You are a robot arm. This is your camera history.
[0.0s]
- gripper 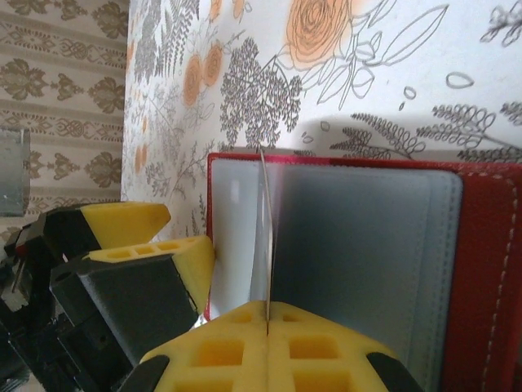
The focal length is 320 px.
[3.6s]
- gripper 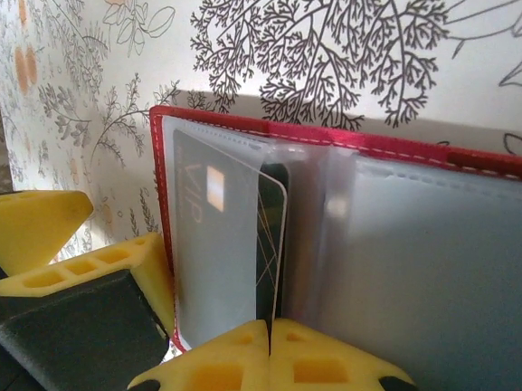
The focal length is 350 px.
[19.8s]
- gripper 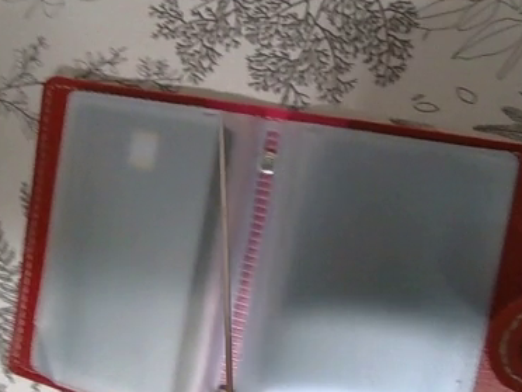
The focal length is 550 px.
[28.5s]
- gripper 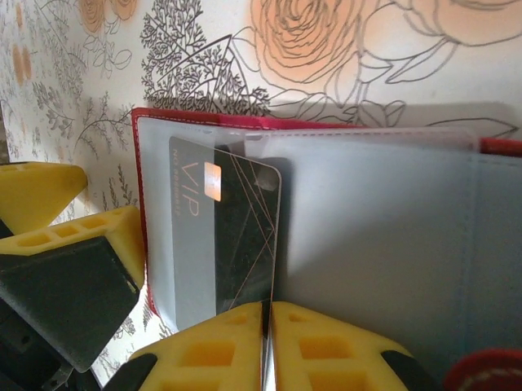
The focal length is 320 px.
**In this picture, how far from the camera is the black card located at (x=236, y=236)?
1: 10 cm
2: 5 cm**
1

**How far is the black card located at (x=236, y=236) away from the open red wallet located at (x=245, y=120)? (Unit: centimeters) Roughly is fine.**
4 cm

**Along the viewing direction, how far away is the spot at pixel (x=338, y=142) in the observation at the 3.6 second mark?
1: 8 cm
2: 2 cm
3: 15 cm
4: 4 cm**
1

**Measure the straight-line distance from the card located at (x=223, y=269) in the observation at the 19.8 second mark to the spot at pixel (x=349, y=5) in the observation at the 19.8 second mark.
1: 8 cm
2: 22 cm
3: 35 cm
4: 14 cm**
1

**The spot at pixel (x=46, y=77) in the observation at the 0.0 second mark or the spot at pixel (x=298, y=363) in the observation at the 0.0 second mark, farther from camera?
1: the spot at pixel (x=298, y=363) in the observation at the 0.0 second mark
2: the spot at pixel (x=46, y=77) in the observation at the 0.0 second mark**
2

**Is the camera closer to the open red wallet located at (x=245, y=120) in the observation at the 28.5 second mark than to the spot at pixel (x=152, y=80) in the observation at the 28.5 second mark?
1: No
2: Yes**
2

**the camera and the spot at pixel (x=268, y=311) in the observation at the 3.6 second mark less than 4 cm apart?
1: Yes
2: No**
2

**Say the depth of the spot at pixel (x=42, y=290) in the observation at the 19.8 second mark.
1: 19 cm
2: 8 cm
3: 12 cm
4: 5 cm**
1

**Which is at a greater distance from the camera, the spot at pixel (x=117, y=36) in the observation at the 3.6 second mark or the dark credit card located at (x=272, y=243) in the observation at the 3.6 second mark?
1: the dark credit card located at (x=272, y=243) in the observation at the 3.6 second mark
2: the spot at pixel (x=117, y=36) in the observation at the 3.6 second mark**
2

